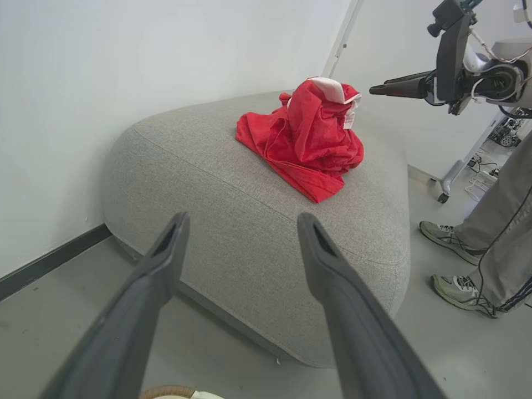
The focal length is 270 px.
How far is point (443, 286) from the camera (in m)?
0.877
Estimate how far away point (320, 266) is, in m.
0.091
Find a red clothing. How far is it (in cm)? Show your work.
Pixel: (302, 137)
Edges: (276, 171), (348, 85)
Size in the image = √((348 − 276)² + (171 − 85)²) = 112 px
Real size ≈ 17.1 cm
Depth = focal length × real size ÷ size in the image = 270 × 17.1 ÷ 112 = 41.2 cm
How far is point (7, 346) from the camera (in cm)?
43.3
